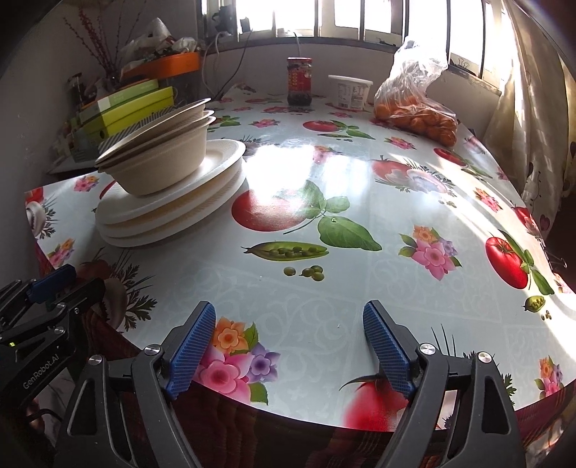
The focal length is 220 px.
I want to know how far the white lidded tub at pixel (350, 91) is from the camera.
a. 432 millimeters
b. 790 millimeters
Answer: a.
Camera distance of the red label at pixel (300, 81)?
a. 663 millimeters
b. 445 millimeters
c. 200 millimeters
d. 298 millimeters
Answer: b.
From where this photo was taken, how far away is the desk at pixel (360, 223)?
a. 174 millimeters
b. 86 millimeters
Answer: a.
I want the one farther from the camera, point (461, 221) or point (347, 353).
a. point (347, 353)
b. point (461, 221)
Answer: b.
